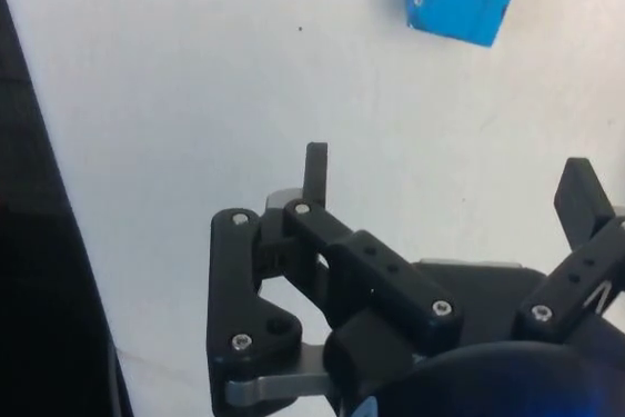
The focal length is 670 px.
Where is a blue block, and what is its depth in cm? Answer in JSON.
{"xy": [462, 7], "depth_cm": 35.5}
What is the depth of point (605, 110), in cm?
45.3
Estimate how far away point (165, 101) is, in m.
0.458
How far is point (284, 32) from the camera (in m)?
0.423
